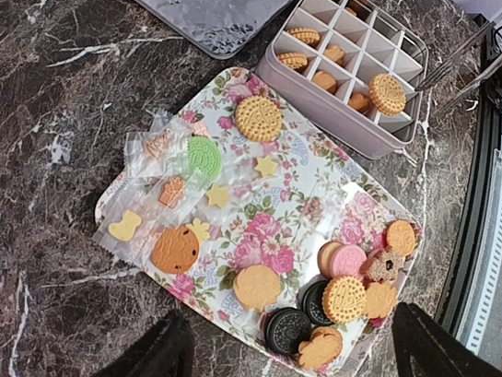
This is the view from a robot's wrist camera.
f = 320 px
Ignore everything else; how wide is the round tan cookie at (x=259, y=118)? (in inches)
1.9 in.
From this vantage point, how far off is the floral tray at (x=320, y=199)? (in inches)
12.6 in.
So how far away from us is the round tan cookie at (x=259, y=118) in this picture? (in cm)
31.0 cm.
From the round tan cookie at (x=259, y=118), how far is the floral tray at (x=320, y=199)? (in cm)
10.2 cm.
